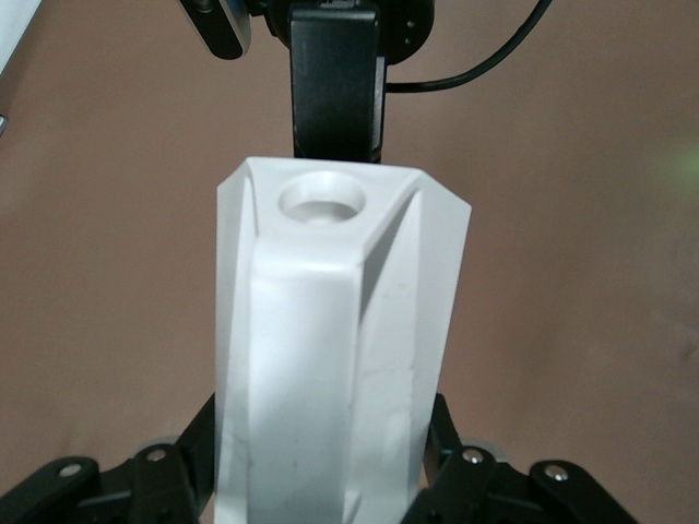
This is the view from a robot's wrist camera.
Depth of the spot at pixel (365, 508) from the viewer? Reply in plain English.
Answer: Estimated at 12.1 cm.
Depth of the spot at pixel (52, 381) from the viewer? Reply in plain English.
Answer: Estimated at 56.1 cm.
Depth of the cup seen at (338, 349) from the viewer? Reply in plain English.
Answer: Estimated at 9.0 cm.
Depth of the spot at pixel (569, 346) from the viewer? Reply in plain English.
Answer: Estimated at 58.6 cm.
Depth of the spot at pixel (273, 406) from the viewer? Reply in plain English.
Answer: Estimated at 9.3 cm.
Depth of the spot at pixel (287, 123) from the viewer? Reply in plain English.
Answer: Estimated at 58.7 cm.
Need depth of the spot at pixel (525, 201) from the camera. Reply in plain English.
Answer: I'd say 59.3 cm.
